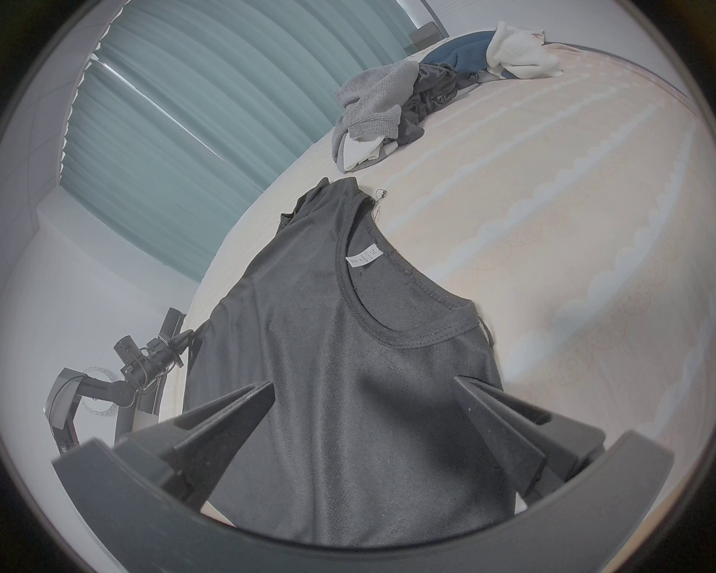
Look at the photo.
The camera depth at the surface at column 380, row 455 is 9.2 cm.
The z-distance from the camera to the surface at column 226, row 333 is 30.6 cm.
The surface at column 268, row 326 lies at roughly 22.6 cm from the camera.
